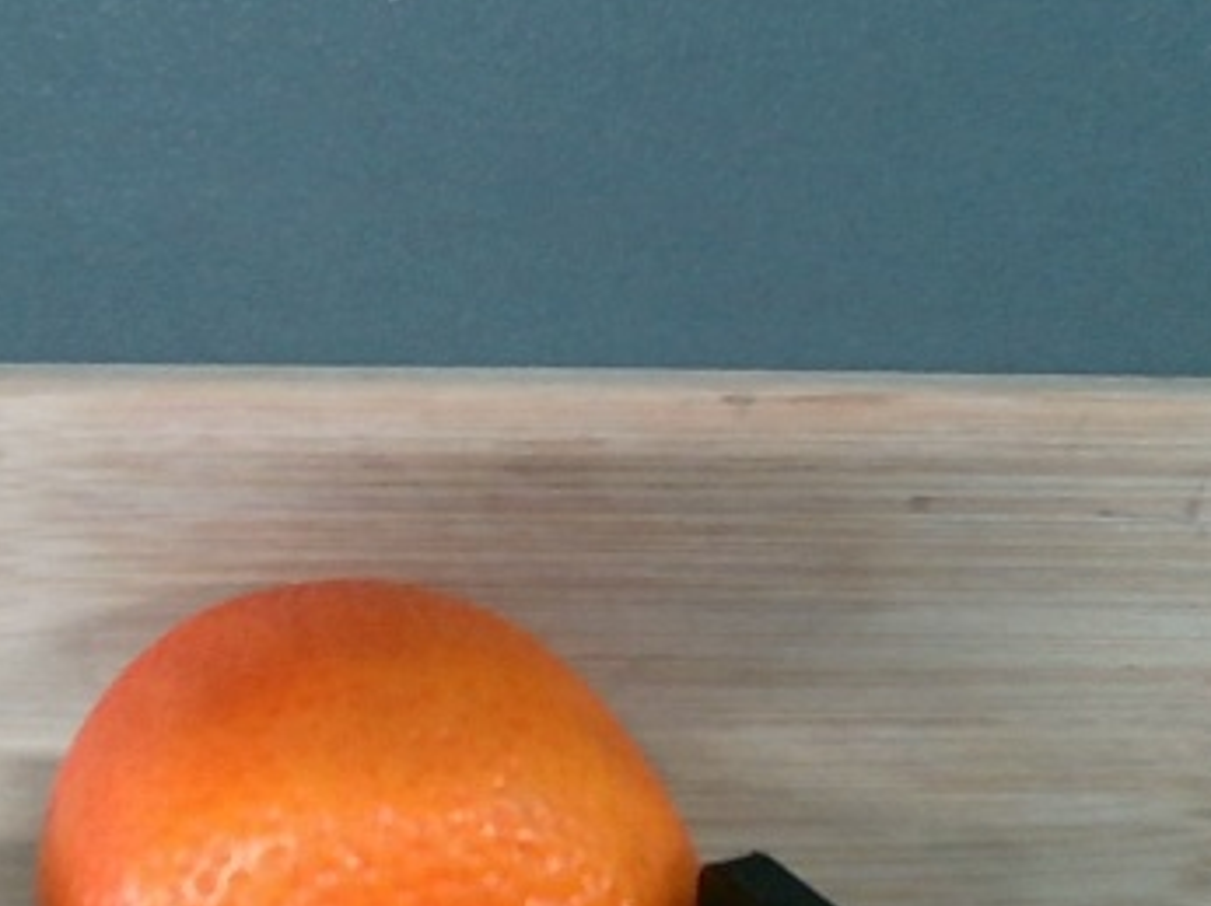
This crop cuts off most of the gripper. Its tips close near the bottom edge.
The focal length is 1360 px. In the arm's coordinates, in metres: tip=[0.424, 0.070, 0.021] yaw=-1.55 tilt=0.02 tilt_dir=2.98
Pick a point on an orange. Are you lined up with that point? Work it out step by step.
Orange: pixel (365, 879)
Where the gripper would land: (345, 880)
Error right in the picture ≈ 0.004 m
Error up in the picture ≈ 0.020 m
Picture right, in the arm's axes = (cos(yaw), sin(yaw)) = (cos(-1.55), sin(-1.55)) = (0.021, -1.000)
Picture up, in the arm's axes = (-sin(yaw), cos(yaw)) = (1.000, 0.021)
Move = error right × picture right + error up × picture up = 0.004 × (0.021, -1.000) + 0.020 × (1.000, 0.021) = (0.020, -0.004) m
New position = tip + move = (0.424, 0.070) + (0.020, -0.004) = (0.444, 0.066) m
Length of the move = √(0.020² + (-0.004)²) = 0.02040 m
Lined up (within 0.02 m)? 0.02040 ≥ 0.02, so no
